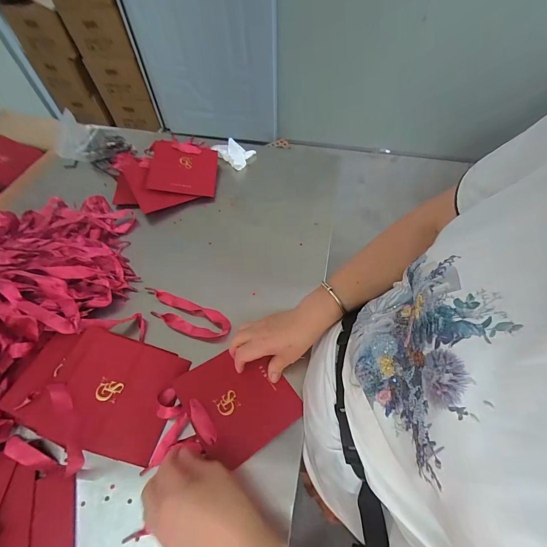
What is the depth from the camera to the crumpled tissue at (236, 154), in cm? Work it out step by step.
Edge pixels: (214, 145), (244, 168)
Physical size across the view ≈ 9.3 cm
Size in pixels = √((244 - 214)² + (168 - 145)²) = 38 px
Focal length ≈ 280 px
Depth = focal length × physical size / size in pixels = 280 × 9.3 / 38 = 68.5 cm
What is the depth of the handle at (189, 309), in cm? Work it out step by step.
Edge pixels: (146, 290), (230, 321)
Physical size across the view ≈ 15.1 cm
Size in pixels = √((230 - 146)² + (321 - 290)²) = 90 px
Depth = focal length × physical size / size in pixels = 280 × 15.1 / 90 = 47.0 cm
